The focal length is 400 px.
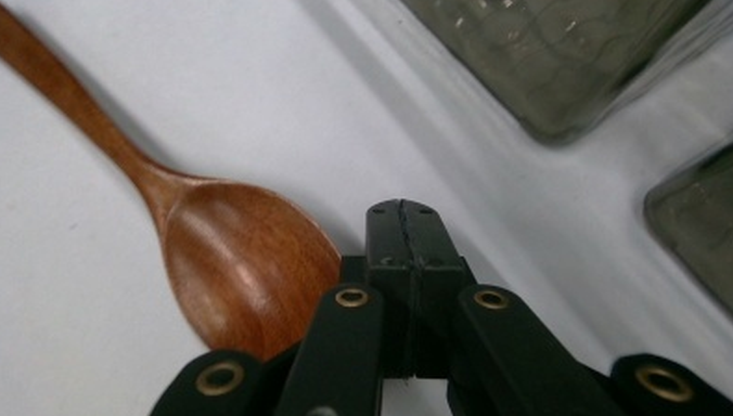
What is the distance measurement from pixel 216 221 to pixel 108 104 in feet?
0.256

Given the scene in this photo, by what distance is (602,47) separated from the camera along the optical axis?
3.44 inches

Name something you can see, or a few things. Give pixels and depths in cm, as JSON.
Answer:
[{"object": "wooden spoon", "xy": [234, 259], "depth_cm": 8.9}]

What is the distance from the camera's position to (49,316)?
0.365ft

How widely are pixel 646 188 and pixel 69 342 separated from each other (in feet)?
0.549

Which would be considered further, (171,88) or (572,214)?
(171,88)

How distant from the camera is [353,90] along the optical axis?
5.17 inches

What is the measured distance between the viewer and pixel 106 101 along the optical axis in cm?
13.5

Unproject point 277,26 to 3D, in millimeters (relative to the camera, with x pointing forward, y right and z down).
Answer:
(142, -32, -65)

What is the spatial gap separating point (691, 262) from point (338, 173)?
0.095 meters

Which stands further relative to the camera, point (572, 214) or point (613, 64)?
point (572, 214)

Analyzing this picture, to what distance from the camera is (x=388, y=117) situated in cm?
12.7

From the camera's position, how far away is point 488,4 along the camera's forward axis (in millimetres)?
106

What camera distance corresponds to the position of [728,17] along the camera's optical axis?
10.1cm

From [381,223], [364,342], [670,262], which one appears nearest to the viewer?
[364,342]

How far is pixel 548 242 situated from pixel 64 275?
0.139 metres

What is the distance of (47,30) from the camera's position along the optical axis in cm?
14.7

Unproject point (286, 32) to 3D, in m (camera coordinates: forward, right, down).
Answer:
(0.141, -0.028, -0.062)
